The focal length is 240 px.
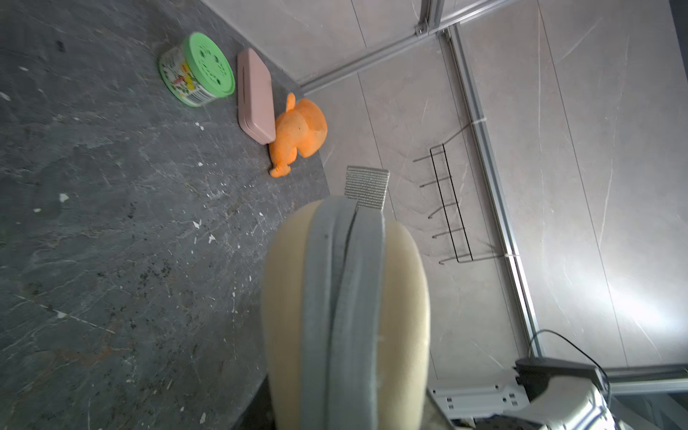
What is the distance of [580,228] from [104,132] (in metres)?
0.971

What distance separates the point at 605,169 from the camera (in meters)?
0.629

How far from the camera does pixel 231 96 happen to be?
1.329ft

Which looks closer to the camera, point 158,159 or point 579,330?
point 158,159

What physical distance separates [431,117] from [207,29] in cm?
60.0

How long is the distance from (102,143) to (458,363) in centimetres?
96.0

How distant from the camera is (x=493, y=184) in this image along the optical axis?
2.240 ft

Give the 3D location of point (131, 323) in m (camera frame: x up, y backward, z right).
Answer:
(-0.092, -0.199, -0.176)

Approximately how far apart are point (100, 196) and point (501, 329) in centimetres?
93.1

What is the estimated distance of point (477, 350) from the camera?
0.750 m

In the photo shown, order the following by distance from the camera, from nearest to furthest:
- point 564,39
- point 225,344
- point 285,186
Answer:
point 225,344 → point 285,186 → point 564,39

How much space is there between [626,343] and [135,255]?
1.083m

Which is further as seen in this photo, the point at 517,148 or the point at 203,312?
the point at 517,148

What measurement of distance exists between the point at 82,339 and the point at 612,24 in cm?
109.8

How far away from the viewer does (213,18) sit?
1.336 ft

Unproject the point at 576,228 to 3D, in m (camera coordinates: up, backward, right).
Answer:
(-0.060, -0.655, 0.638)

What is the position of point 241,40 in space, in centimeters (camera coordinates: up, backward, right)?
(30.6, -47.6, -20.2)

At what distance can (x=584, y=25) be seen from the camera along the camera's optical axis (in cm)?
61.9

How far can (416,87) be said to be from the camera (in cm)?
73.9

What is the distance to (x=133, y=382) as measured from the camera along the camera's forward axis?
0.626 feet

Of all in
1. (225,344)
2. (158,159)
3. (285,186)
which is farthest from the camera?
(285,186)

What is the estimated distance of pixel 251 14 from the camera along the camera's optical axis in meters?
0.476
